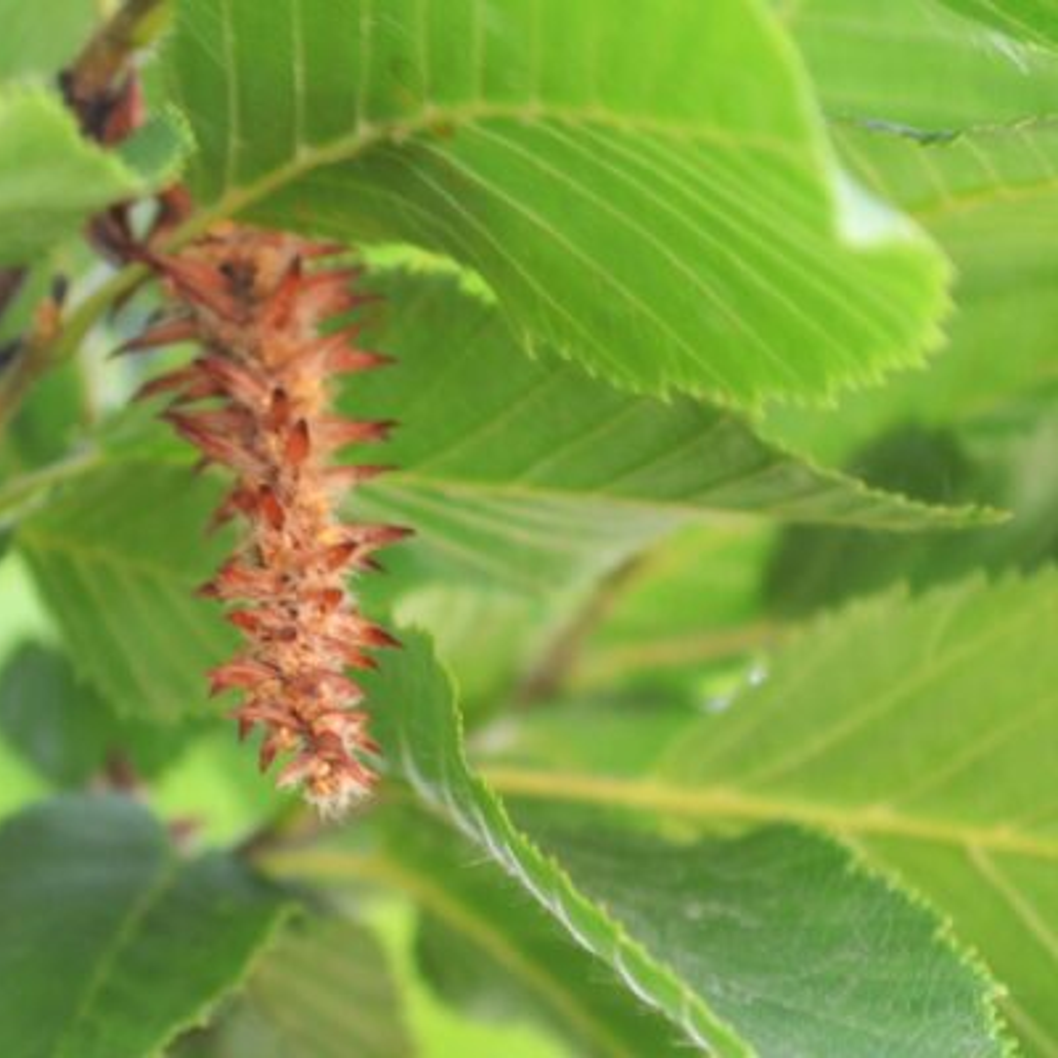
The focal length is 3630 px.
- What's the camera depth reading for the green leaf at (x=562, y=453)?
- 304 millimeters.
